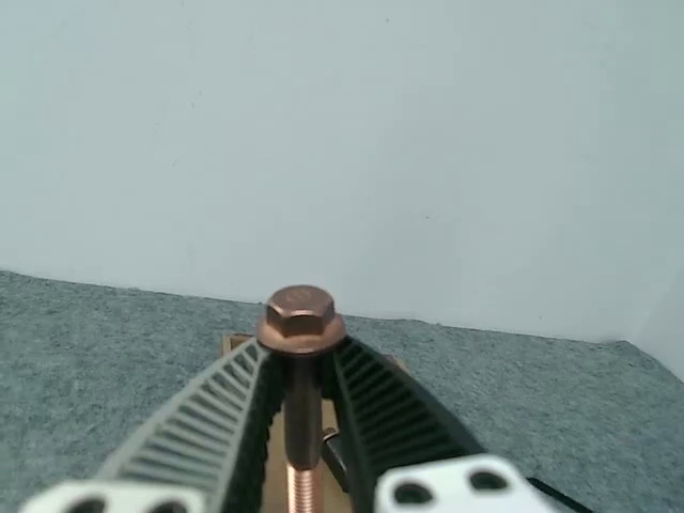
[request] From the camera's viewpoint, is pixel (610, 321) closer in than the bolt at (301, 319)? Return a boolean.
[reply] False
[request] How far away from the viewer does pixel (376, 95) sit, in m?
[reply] Approx. 0.445 metres
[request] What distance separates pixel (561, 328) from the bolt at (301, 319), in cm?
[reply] Approx. 67.0 centimetres
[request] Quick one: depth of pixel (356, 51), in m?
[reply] Approx. 0.421 metres
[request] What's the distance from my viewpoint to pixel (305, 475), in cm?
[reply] Approx. 14.1 centimetres
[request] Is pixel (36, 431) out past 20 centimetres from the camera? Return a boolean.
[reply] True
